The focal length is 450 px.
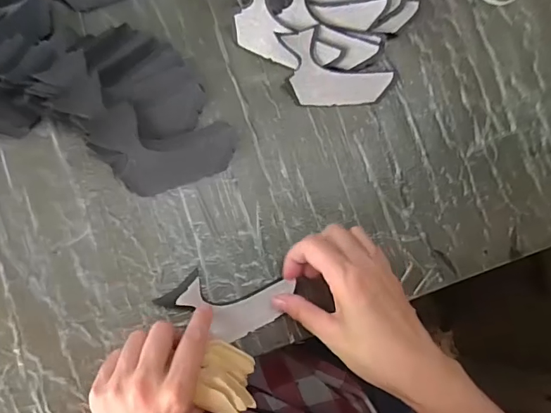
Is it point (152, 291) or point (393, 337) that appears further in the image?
point (152, 291)

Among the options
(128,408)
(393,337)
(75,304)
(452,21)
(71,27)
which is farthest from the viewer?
(452,21)

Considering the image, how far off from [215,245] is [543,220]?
0.294 meters

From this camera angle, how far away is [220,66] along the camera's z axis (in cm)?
40.3

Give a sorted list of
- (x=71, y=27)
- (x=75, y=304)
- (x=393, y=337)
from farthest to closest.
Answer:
(x=71, y=27)
(x=75, y=304)
(x=393, y=337)

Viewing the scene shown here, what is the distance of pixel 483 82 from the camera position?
1.468 ft

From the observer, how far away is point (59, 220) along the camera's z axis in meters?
0.344

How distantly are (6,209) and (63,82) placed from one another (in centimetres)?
10.9

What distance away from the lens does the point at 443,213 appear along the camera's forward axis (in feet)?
1.360

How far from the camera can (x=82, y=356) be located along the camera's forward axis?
1.076 ft

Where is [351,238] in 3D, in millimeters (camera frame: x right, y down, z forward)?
(57, 27, 353)

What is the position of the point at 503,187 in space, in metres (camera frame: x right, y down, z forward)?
(0.201, -0.014, 0.432)

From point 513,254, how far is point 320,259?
7.96 inches

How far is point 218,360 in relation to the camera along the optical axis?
305 mm

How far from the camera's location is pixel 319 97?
16.24 inches

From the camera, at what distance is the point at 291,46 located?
400 millimetres

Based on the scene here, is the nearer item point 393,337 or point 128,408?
point 128,408

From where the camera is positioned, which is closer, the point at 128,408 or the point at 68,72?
the point at 128,408

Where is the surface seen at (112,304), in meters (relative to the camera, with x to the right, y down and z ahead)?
(-0.132, 0.080, 0.342)

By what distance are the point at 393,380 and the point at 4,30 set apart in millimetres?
397

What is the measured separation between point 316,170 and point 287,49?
4.05 inches

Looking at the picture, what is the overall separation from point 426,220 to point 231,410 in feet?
0.771

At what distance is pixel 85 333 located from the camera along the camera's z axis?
332mm
